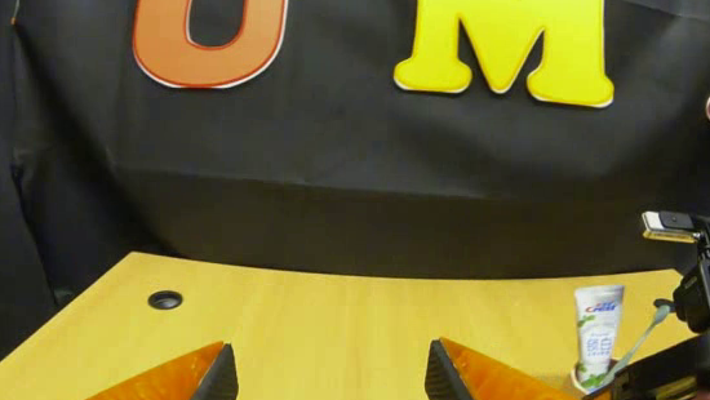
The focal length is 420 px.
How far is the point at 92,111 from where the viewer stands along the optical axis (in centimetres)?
55.7

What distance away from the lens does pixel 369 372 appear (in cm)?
40.4

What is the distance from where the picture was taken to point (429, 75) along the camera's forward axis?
21.84 inches

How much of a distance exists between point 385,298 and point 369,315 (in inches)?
1.98

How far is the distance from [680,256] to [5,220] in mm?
1261

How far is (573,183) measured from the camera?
0.556m

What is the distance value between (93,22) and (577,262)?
926 millimetres

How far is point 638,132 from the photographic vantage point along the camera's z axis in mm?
533

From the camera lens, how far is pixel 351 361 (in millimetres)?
421

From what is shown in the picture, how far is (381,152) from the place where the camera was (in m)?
0.573

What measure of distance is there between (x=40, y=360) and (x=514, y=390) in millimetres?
472

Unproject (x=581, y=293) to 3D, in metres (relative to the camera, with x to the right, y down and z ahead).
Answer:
(0.214, 0.103, 0.336)

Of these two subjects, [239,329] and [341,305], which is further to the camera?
[341,305]

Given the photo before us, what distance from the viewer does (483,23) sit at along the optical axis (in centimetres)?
52.4

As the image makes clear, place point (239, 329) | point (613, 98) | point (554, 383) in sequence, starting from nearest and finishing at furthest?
point (554, 383) → point (239, 329) → point (613, 98)

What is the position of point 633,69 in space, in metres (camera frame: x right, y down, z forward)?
(0.445, -0.227, 0.508)

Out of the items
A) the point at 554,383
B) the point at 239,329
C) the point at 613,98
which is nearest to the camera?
the point at 554,383

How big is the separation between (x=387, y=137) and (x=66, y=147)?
1.784 feet

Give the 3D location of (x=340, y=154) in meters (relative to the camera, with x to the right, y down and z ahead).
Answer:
(-0.021, -0.073, 0.575)

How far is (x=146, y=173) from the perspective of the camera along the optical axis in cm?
57.7

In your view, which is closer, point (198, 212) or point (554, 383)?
point (554, 383)

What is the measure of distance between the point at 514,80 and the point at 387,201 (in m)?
0.277
